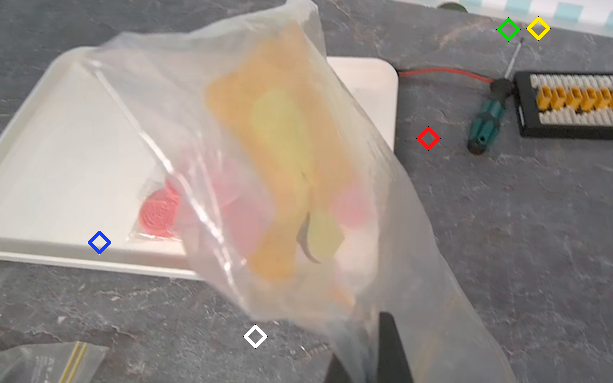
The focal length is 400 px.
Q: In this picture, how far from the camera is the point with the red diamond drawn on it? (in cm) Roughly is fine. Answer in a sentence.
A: Its depth is about 39 cm.
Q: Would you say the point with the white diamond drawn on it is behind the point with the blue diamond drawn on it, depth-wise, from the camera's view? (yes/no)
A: No
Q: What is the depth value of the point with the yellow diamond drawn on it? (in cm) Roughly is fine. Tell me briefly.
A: Somewhere near 43 cm.
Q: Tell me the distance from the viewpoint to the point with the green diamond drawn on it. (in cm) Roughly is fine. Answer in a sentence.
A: Its depth is about 44 cm.
